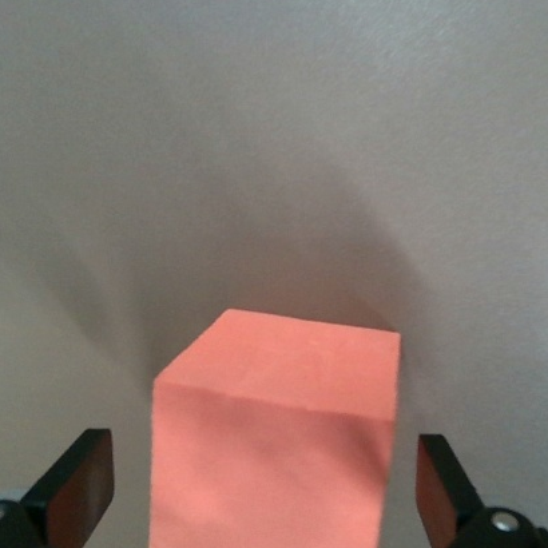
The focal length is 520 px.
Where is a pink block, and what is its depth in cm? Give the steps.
Pixel: (274, 409)
Edge pixels: (152, 440), (390, 455)
Span in the image = sqrt((390 - 152)^2 + (455 - 440)^2) = 238 px
Real span ≈ 6.2 cm
Depth = focal length * real span / span in the image = 520 * 6.2 / 238 = 13.5 cm
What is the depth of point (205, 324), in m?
0.190
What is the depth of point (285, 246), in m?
0.179
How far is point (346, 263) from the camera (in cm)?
17.6
